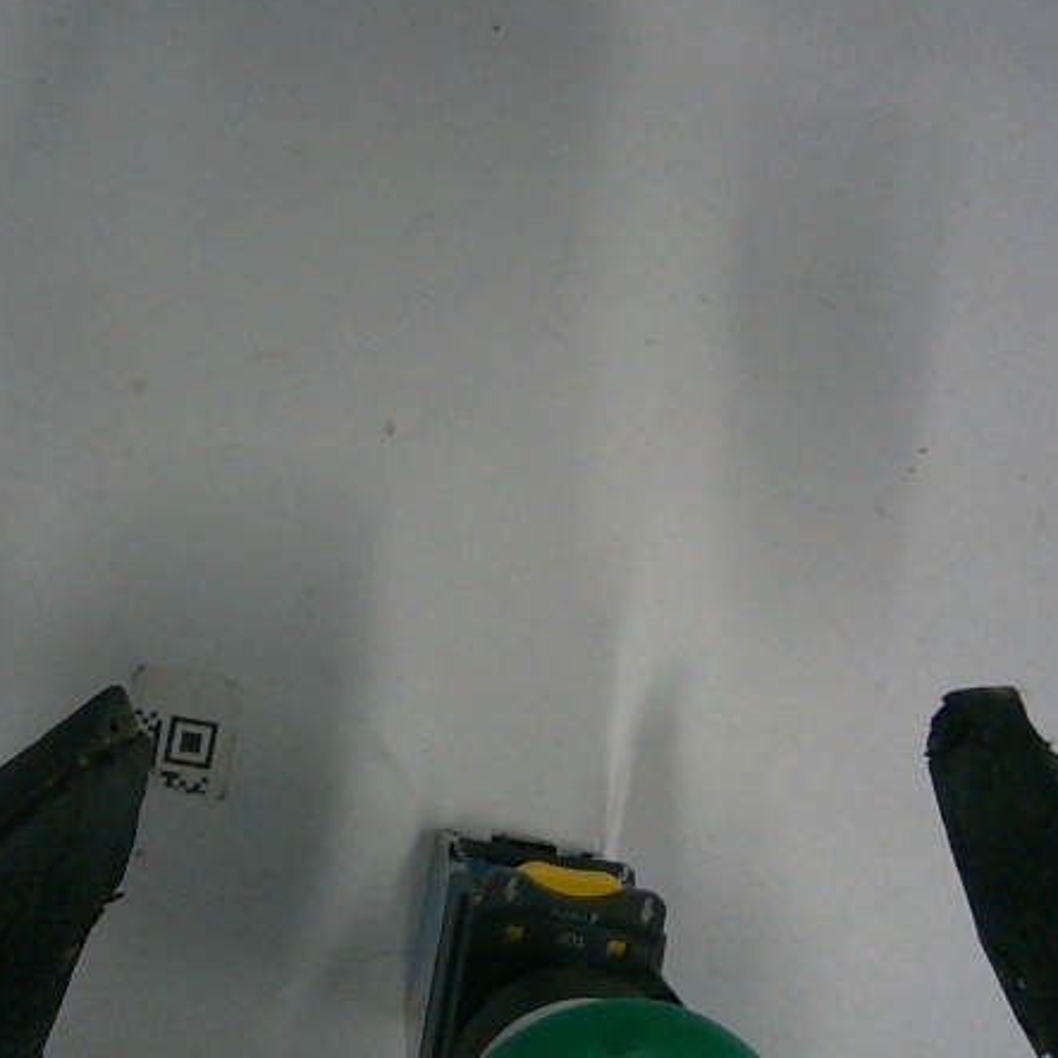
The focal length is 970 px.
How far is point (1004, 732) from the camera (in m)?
0.091
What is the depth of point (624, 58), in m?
0.176
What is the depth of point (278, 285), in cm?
16.5
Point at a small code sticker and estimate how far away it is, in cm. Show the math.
Position in the image: (187, 710)
Endpoints: (176, 793), (187, 672)
Apparent size = sqrt((187 - 176)^2 + (793 - 672)^2) = 121 px
Real size: about 1.9 cm
Depth = focal length * real size / apparent size = 970 * 1.9 / 121 = 15.2 cm
